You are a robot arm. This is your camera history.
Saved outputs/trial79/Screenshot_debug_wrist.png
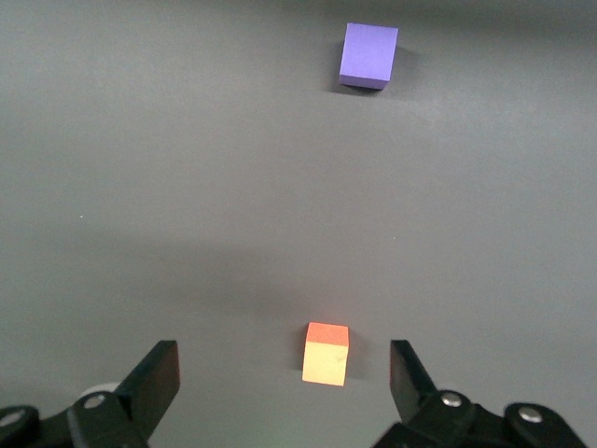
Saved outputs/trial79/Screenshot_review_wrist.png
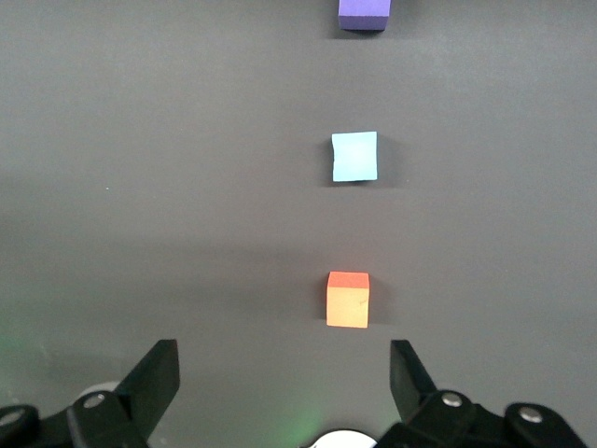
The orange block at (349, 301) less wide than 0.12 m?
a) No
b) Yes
b
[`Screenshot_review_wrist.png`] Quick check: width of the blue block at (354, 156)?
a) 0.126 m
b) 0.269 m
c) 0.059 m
c
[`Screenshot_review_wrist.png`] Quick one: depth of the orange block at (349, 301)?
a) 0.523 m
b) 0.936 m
a
